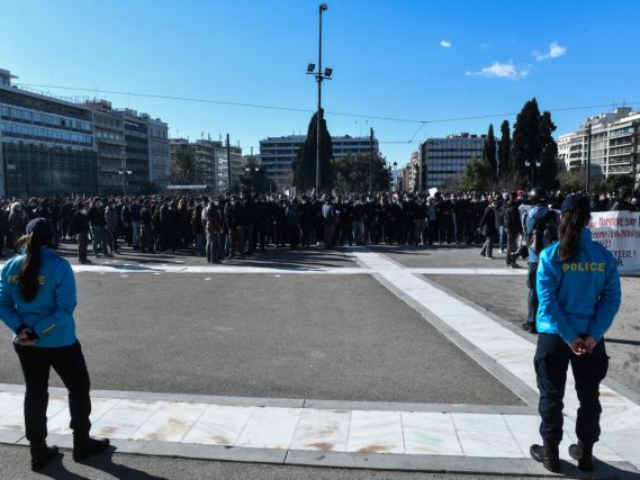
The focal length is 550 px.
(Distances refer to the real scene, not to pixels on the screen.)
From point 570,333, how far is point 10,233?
19.4 meters

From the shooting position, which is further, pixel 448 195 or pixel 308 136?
pixel 308 136

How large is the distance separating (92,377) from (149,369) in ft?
1.94

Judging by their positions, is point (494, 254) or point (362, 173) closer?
point (494, 254)

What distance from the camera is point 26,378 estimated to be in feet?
13.1

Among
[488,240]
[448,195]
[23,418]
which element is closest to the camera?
[23,418]

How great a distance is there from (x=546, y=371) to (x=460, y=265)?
1130 cm

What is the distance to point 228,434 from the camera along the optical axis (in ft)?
14.6

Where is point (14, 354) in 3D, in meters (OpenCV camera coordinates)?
(-3.76, 1.41, 6.72)

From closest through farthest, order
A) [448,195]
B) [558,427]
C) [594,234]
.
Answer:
[558,427] → [594,234] → [448,195]

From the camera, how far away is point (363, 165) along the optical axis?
74.7 m

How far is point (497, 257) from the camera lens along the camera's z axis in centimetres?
1656

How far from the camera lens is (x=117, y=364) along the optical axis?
6.35 metres

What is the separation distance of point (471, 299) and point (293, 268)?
17.7 ft

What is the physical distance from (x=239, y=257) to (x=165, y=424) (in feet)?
39.9

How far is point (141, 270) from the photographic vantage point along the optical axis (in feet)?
46.1

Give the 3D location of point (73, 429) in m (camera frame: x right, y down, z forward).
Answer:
(-1.83, 1.41, 4.07)

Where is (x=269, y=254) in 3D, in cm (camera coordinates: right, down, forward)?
(-162, 47, 1768)

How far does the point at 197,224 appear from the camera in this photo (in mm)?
17248

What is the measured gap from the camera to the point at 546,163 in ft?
205

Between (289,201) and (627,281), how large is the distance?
11.1 meters

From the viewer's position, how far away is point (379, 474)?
3.85 metres

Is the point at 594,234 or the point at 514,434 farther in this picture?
the point at 594,234
